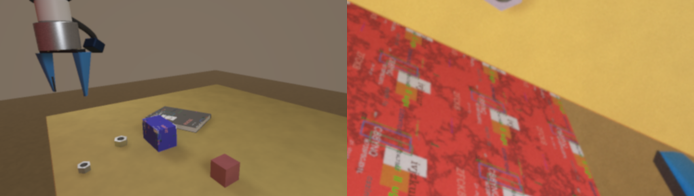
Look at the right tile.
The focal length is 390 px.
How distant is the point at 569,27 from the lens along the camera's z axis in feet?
0.974

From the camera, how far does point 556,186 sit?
0.687 meters

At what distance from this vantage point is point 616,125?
1539 mm

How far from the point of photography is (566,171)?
74.2 cm

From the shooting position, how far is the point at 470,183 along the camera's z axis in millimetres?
567

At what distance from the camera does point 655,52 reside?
1.063ft

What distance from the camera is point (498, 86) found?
83.4 cm

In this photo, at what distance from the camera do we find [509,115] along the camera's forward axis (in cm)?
77.2
